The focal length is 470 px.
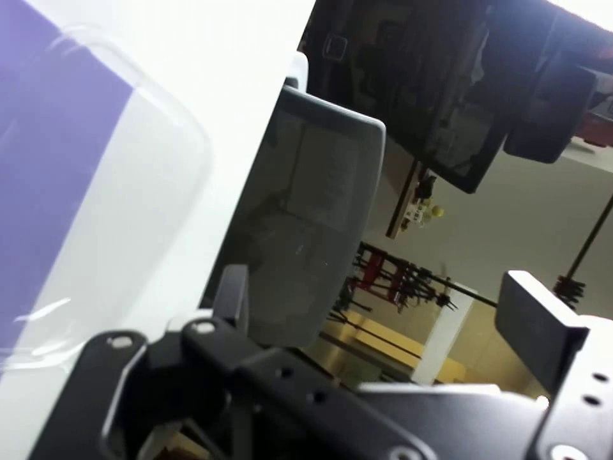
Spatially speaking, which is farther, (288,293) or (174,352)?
(288,293)

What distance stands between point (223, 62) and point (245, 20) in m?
0.042

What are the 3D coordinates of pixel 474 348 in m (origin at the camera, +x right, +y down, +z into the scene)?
(1.172, 0.832, 3.336)

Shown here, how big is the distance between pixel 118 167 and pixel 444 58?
1379 millimetres

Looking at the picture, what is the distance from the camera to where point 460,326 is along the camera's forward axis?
3.261 m

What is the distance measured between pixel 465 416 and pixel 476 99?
155.1 cm

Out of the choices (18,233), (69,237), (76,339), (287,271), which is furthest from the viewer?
(287,271)

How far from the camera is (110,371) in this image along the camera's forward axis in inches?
3.77

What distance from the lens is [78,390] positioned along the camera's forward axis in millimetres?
90

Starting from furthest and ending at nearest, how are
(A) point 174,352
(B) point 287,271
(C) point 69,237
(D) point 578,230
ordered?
(D) point 578,230 > (B) point 287,271 > (C) point 69,237 > (A) point 174,352

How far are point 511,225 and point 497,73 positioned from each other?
1.762m

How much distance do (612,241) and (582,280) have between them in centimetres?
28.5

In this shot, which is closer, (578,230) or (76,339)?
(76,339)

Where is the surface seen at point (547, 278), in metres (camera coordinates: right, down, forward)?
(1.518, 0.305, 3.024)

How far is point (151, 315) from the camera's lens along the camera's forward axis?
46.2 centimetres

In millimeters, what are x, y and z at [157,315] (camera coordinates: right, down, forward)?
(-153, 88, 474)

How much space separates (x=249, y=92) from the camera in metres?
0.458

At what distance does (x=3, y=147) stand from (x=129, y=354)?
197 mm

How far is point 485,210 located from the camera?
9.833ft

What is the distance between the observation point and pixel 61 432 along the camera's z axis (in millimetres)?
80

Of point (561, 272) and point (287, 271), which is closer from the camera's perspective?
point (287, 271)

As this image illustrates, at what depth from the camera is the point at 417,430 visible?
3.37 inches

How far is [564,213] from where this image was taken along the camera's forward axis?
9.408 feet
